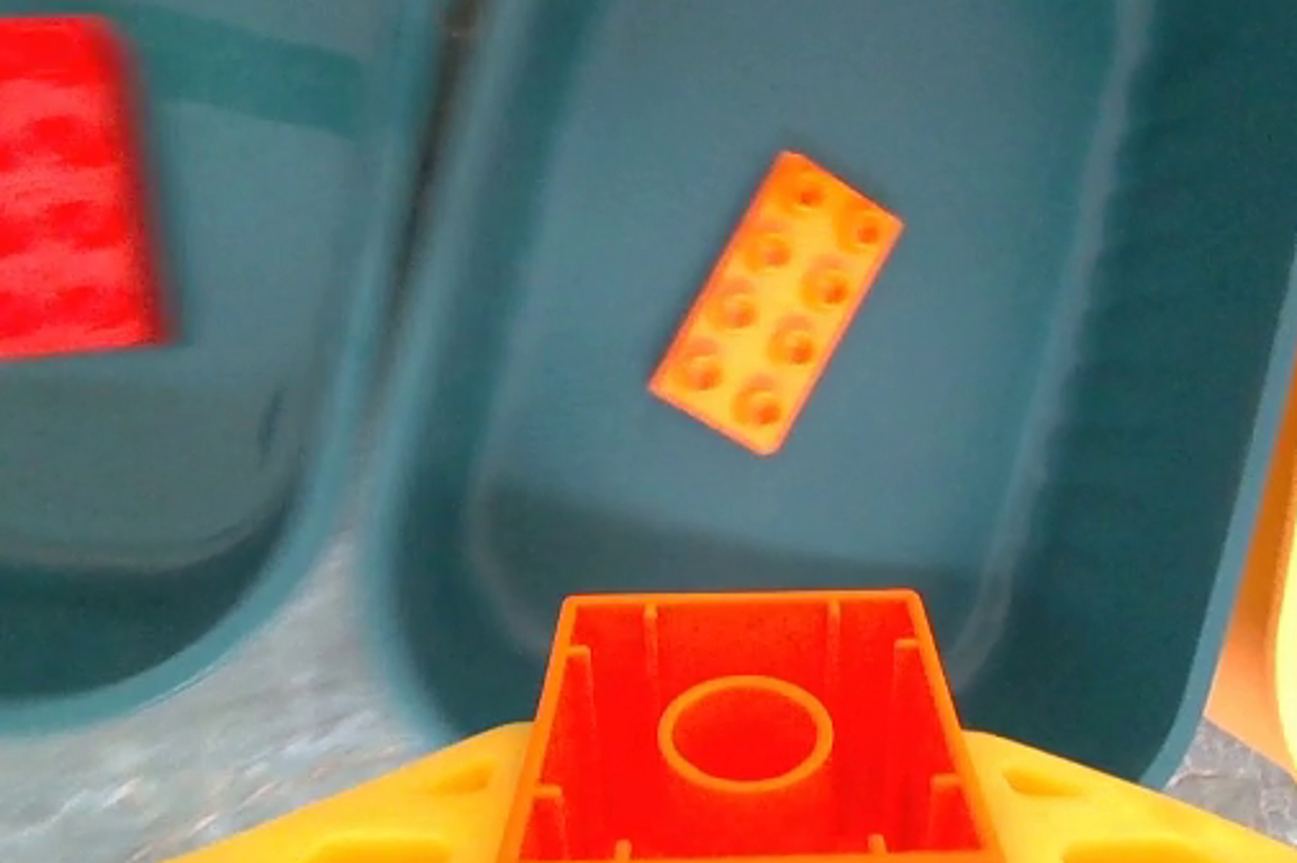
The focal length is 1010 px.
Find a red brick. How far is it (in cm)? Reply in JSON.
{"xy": [37, 183], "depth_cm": 19.1}
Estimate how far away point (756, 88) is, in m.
0.239
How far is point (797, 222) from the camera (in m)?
0.232
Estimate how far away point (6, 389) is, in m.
0.208
